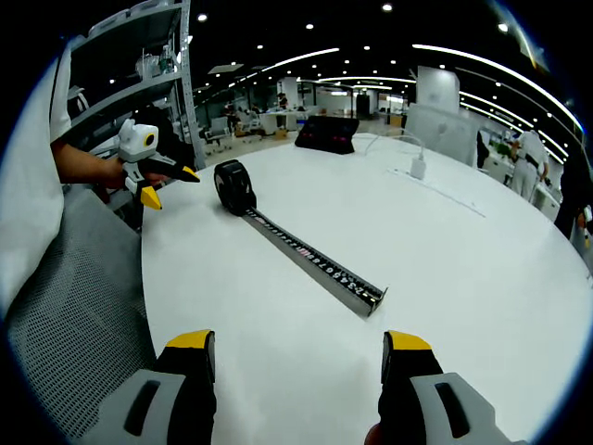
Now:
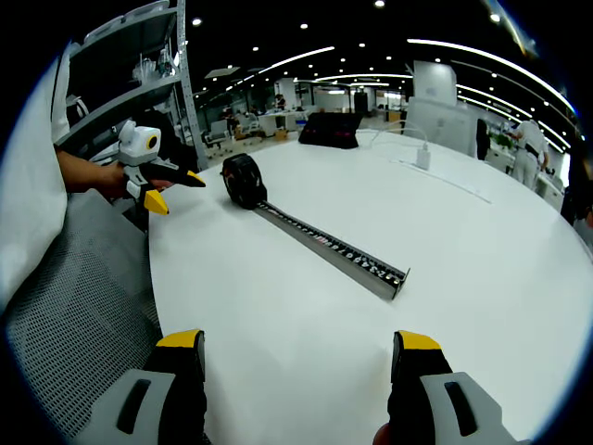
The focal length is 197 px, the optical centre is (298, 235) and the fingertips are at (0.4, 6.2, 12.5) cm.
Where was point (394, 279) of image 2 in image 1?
[370, 297]
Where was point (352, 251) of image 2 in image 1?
[333, 266]
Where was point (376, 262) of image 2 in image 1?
[355, 279]
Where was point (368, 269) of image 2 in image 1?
[346, 285]
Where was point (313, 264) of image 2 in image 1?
[295, 276]
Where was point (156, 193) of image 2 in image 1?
[151, 190]
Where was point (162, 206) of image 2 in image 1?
[156, 202]
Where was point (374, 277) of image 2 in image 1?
[352, 294]
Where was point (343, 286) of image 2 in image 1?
[322, 299]
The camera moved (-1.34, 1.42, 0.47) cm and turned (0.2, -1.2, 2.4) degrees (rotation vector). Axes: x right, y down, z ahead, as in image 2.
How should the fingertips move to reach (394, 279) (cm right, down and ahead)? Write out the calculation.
Match in image 1: (370, 297)
Lens distortion: too large to triangulate
Depth ≈ 15.5 cm
Right of the camera ≈ 8.4 cm
Down from the camera ≈ 3.9 cm
Offset = (right, down, depth) - fingertips = (8.4, 3.9, 15.5) - (0.4, 6.2, 12.5) = (8.0, -2.3, 3.0) cm
Would closing now pinch that exact spot? no
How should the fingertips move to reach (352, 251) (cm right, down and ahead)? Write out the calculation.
Match in image 1: (333, 266)
Lens distortion: small
Corrected for the turn = (333, 266) rotated by (-0.2, 1.2, -2.4) degrees = (339, 265)
Parallax in y = 265 - 251 = 14 px
Pixels from centre = 265 - 235 = 30 px
Depth = (focal length * move down - pixels from centre * move ahead) / parallax = (197 * 1.42 - 30 * 0.47) / 14 = (279.74 - 14.1) / 14 = 265.64 / 14 = 19.0 cm
Right of the camera ≈ 5.4 cm
Down from the camera ≈ 1.6 cm
Offset = (right, down, depth) - fingertips = (5.4, 1.6, 19.0) - (0.4, 6.2, 12.5) = (5.0, -4.6, 6.5) cm
Would closing now pinch that exact spot? no
